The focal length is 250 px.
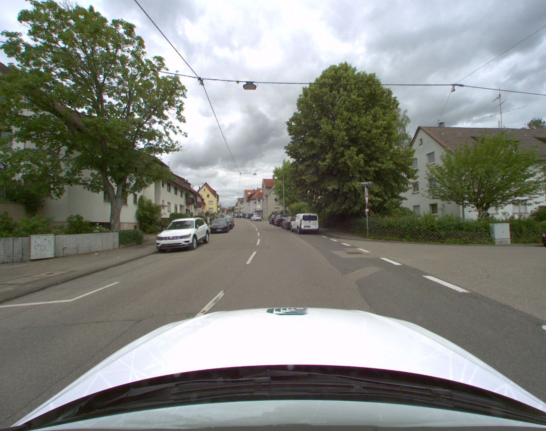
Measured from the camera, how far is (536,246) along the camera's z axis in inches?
555

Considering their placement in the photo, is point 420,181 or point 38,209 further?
point 420,181

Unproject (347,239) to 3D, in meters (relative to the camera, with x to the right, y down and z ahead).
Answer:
(5.42, 1.72, 17.90)

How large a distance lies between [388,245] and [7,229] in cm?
1863

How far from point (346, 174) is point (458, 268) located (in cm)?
1400

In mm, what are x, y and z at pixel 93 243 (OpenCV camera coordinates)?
(-9025, 1388, 13056)

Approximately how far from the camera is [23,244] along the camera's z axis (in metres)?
11.3

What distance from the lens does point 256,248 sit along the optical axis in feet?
40.2

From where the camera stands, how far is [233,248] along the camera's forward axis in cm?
1281

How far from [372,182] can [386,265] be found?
13.8 metres

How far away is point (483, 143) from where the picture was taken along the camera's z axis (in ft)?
59.4

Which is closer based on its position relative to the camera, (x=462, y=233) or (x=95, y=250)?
(x=95, y=250)

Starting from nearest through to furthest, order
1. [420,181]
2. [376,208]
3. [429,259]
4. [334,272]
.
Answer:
[334,272]
[429,259]
[376,208]
[420,181]

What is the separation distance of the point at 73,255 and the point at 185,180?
39100mm

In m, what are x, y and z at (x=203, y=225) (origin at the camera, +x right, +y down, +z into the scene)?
(-4.31, 0.61, 15.86)

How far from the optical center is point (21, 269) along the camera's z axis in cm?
934

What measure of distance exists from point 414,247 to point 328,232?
9.98 metres

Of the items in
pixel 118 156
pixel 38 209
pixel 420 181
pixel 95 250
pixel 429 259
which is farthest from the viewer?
pixel 420 181

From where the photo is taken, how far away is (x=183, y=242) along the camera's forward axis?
12.6m

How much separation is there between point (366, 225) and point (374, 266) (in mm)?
12118

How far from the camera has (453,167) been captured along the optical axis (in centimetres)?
1799

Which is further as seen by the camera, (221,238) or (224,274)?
(221,238)

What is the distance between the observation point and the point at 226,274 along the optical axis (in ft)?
22.2
